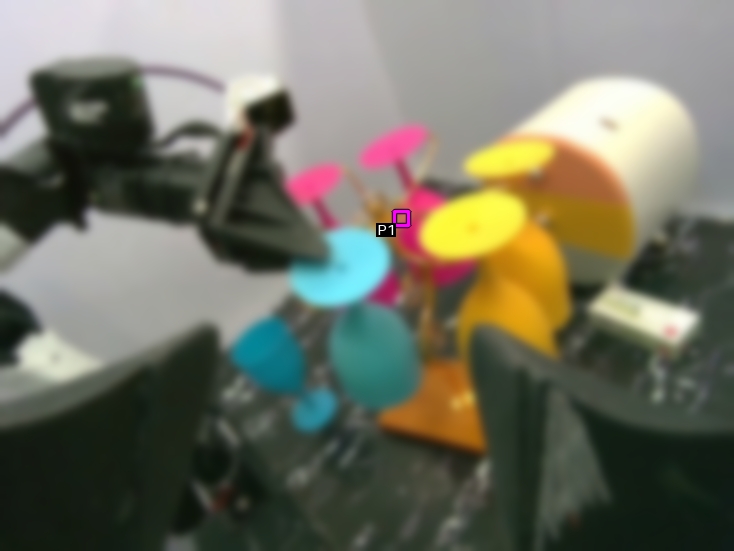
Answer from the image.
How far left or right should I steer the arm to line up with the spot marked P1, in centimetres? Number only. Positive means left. -4.2
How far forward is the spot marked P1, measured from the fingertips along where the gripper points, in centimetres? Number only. 21.3
